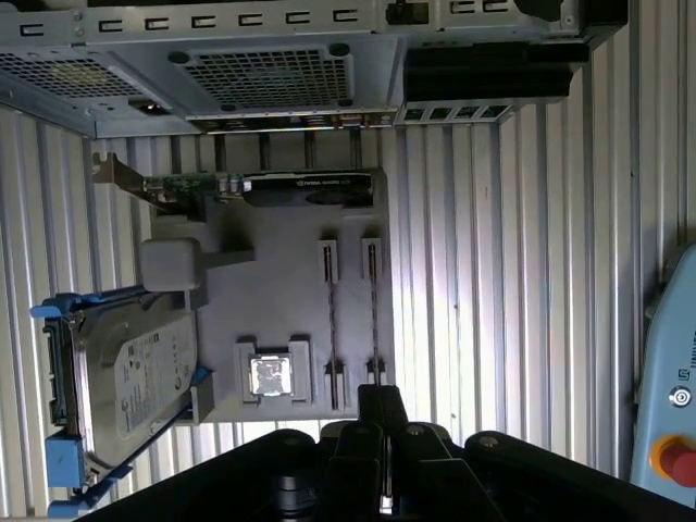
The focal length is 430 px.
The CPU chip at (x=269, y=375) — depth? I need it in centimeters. 36.5 cm
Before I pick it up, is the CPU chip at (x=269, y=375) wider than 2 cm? yes
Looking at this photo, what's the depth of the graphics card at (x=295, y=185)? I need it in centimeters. 29.1 cm
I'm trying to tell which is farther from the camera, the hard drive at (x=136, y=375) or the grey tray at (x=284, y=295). the grey tray
